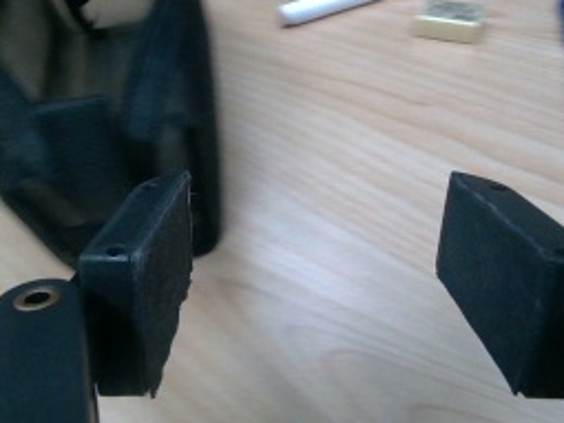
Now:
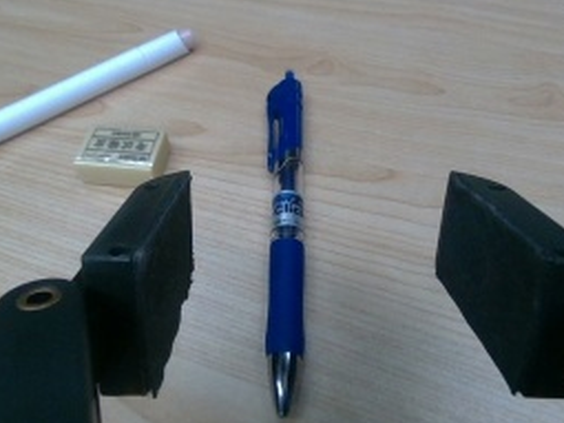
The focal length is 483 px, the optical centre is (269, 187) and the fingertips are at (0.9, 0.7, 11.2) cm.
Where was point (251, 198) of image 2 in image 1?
[551, 57]
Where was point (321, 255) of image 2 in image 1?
out of view
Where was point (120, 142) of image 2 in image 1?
[452, 8]
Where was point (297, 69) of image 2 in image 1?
out of view
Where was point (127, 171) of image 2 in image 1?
[457, 27]
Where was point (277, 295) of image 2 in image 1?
out of view
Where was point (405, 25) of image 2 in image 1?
out of view
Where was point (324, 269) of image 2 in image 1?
out of view
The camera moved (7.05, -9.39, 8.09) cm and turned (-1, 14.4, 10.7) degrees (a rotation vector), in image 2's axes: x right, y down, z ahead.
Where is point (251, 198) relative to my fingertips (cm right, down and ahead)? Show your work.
In image 1: (551, 57)
Lens distortion: small
With the camera's turn undone = (551, 57) rotated by (1, -14.4, -10.7) degrees = (382, 26)
Shift in y = 26 - 198 = -172 px
Pixels from centre = 26 - 187 = -161 px
Depth = (focal length * move down - pixels from centre * move ahead) / shift = (483 * (-9.39) - (-161) * 8.09) / (-172) = (-4535.37 - (-1302.49)) / (-172) = -3232.88 / (-172) = 18.8 cm
Right of the camera = (x - centre x) * depth / focal length = (251 - 269) * 18.8 / 483 = -0.7 cm
Down from the camera = (y - centre y) * depth / focal length = (198 - 187) * 18.8 / 483 = 0.4 cm
Offset = (right, down, depth) - fingertips = (-0.7, 0.4, 18.8) - (0.9, 0.7, 11.2) = (-1.6, -0.3, 7.6) cm
If I closed now, would that point be between the fingertips? no
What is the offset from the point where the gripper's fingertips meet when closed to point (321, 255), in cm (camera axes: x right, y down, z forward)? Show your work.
In image 1: out of view, so can't triangulate
Estimated depth ~ 16.8 cm
Right of the camera = (x - centre x) * depth / focal length = (321 - 269) * 16.8 / 483 = 1.8 cm
Down from the camera = (y - centre y) * depth / focal length = (255 - 187) * 16.8 / 483 = 2.4 cm
Offset = (right, down, depth) - fingertips = (1.8, 2.4, 16.8) - (0.9, 0.7, 11.2) = (0.9, 1.7, 5.6) cm
If I closed now, would that point be between the fingertips? no
